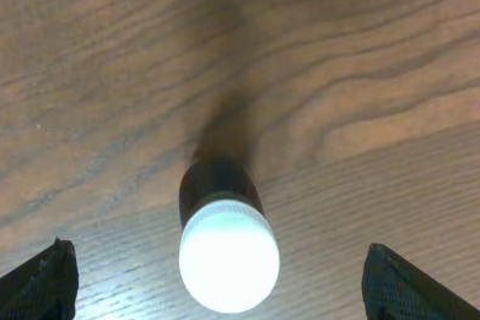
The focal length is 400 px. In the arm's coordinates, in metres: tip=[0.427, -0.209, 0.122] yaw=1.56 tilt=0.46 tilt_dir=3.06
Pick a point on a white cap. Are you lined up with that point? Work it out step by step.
White cap: at (230, 260)
Going straight down, the gripper lands at: (216, 246)
Gap right in the image ≈ 0.004 m
Gap up in the image ≈ -0.004 m
Image right, in the arm's axes = (cos(yaw), sin(yaw)) = (cos(1.56), sin(1.56)) = (0.011, 1.000)
Image up, in the arm's axes = (-sin(yaw), cos(yaw)) = (-1.000, 0.011)
Move = gap right * image right + gap up * image up = 0.004 * (0.011, 1.000) + (-0.004) * (-1.000, 0.011) = (0.004, 0.004) m
Goal = tip + move = (0.427, -0.209) + (0.004, 0.004) = (0.431, -0.205) m
Distance to move = sqrt(0.004^2 + 0.004^2) = 0.006 m
Lined up (within 0.02 m)? 0.006 < 0.02, so yes
